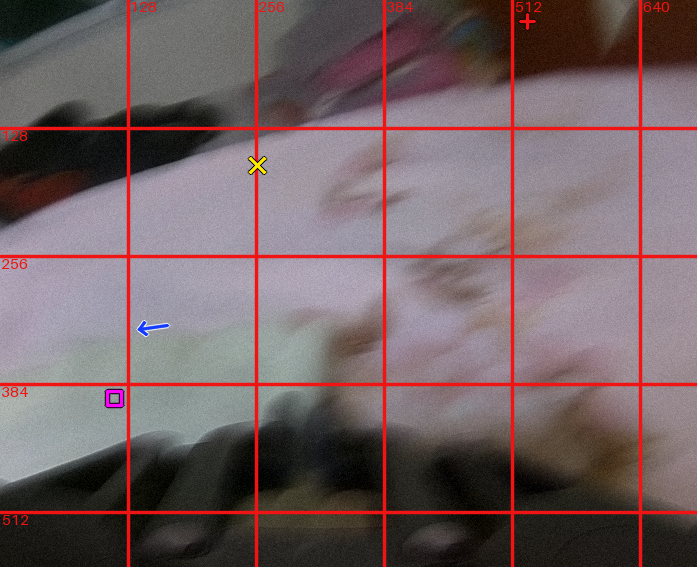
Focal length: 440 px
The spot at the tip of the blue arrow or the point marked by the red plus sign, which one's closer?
That's the spot at the tip of the blue arrow.
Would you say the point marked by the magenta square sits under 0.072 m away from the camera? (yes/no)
No
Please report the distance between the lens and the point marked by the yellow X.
Around 0.315 m.
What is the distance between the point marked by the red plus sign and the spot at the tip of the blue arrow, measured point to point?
Straight line: 1.221 m.
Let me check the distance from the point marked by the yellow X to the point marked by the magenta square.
Roughly 0.203 m in a straight line.
